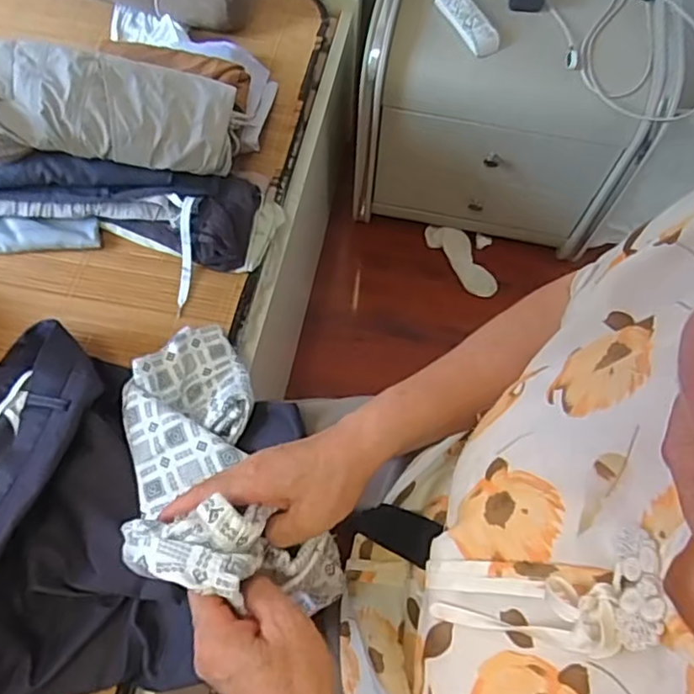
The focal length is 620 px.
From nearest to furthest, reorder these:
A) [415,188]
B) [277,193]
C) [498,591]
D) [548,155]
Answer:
[498,591]
[277,193]
[548,155]
[415,188]

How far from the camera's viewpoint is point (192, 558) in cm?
37.1

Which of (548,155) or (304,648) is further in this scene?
(548,155)

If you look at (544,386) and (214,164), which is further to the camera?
(214,164)

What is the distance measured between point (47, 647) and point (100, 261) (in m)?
0.465

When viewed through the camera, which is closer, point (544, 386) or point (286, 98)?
point (544, 386)

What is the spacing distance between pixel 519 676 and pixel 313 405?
393 mm

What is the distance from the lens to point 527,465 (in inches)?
13.29

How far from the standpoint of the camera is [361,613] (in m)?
0.481

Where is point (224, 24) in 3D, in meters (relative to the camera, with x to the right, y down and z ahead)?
(-0.206, -0.543, 1.020)

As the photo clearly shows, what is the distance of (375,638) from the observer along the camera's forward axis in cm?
46.3

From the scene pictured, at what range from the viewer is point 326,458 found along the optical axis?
40.8 cm

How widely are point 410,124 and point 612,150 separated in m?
0.340

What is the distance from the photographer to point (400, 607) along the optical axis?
1.487 feet

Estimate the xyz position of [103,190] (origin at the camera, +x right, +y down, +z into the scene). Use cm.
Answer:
(-31.6, -20.4, 79.7)

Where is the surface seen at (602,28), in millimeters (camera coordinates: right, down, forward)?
(413, -515, 976)

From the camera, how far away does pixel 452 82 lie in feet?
3.207

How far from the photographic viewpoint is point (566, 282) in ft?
1.532

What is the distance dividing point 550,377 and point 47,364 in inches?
21.14

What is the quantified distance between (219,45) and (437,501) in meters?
0.797

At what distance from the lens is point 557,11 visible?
39.20 inches

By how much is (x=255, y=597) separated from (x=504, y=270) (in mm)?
1057

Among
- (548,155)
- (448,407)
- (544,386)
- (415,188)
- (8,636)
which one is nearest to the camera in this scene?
(544,386)
